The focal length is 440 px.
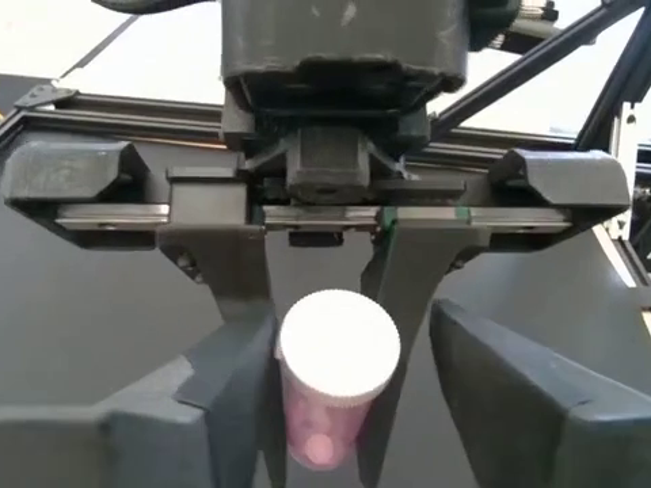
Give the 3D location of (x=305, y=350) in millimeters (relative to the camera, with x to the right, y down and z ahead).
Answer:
(-4, 22, 91)

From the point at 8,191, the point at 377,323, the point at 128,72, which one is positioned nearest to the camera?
the point at 377,323

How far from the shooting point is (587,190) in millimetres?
131

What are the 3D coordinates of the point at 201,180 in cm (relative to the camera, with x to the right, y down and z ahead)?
(-3.8, -1.9, 13.4)

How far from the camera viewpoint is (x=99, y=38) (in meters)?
2.736

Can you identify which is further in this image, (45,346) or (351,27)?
(45,346)

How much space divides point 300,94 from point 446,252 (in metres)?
0.064

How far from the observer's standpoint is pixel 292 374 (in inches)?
3.53

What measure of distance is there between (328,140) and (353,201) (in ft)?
0.079

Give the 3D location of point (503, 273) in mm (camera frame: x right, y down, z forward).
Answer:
(176, 29, 439)

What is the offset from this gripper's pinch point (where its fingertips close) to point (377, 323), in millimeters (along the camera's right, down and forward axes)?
(5, -3, -12)

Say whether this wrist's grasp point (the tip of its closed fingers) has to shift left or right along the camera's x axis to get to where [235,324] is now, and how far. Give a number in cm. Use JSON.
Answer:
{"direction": "left", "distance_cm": 2.5}

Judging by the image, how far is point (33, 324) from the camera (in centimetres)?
35.7

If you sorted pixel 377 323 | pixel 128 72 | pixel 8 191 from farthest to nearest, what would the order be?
pixel 128 72
pixel 8 191
pixel 377 323

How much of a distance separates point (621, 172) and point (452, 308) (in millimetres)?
78

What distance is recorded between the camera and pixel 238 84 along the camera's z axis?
9.3cm

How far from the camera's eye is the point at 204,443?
0.058 meters

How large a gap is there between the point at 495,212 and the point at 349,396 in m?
0.084

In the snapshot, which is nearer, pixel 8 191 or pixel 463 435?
pixel 463 435

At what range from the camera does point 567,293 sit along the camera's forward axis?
426 mm

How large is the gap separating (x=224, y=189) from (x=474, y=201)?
0.083 m

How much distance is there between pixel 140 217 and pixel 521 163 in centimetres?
11.8

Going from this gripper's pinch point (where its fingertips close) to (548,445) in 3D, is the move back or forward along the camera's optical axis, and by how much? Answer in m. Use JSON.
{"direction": "back", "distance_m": 0.047}

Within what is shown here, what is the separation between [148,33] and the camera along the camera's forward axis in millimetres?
2792

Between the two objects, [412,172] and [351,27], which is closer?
[351,27]

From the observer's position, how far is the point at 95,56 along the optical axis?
100.67 inches

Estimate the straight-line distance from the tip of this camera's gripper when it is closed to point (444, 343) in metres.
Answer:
0.023
